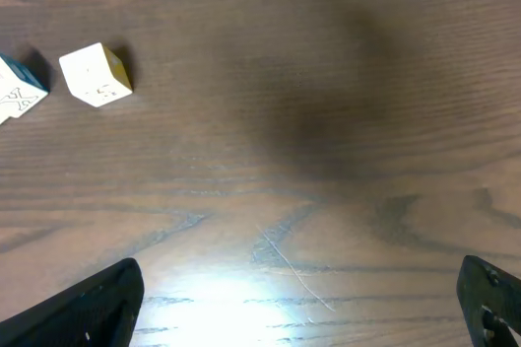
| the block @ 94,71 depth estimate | 21.9 centimetres. |
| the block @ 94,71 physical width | 4.0 centimetres. |
